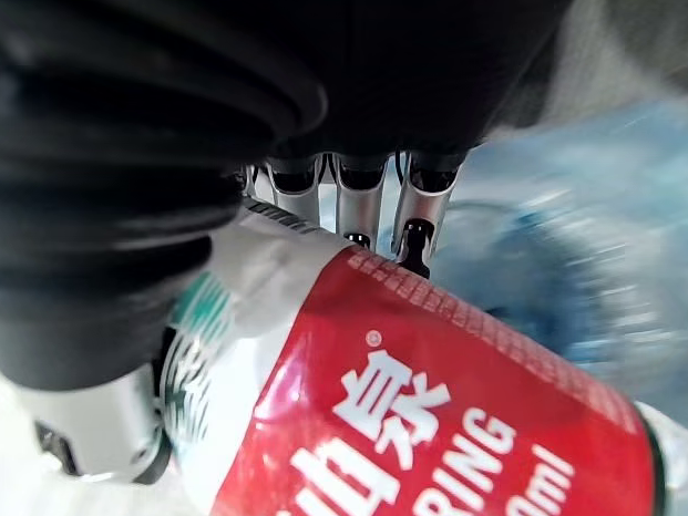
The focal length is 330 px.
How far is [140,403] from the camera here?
0.063m

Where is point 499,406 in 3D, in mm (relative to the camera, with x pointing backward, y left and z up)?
(-67, -31, -30)

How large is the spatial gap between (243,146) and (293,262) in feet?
0.117

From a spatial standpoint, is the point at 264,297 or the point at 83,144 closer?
the point at 83,144

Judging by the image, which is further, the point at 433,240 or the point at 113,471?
the point at 433,240

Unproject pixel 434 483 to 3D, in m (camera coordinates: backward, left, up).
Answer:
(-0.060, -0.017, -0.041)

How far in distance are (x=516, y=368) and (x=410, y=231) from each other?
0.082m

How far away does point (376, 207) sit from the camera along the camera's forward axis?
5.76 inches

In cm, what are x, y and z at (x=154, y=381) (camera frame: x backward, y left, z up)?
(-7.3, 4.3, -2.8)

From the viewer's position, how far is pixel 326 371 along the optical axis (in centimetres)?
6.8

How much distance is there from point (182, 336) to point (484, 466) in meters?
0.068

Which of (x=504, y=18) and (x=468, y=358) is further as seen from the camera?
(x=468, y=358)

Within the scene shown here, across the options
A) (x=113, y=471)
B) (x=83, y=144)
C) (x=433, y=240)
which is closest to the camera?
(x=83, y=144)

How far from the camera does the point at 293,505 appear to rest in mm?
61

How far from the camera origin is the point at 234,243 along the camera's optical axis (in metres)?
0.084

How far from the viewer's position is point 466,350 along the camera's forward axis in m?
0.074

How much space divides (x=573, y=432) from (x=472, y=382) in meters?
0.021

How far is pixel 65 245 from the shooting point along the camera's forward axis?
0.137 ft

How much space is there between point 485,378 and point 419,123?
53mm

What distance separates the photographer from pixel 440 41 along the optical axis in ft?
0.167

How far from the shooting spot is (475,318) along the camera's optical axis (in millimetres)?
84

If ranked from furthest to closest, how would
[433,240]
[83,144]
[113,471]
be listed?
[433,240], [113,471], [83,144]

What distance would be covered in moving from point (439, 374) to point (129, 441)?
0.065 meters
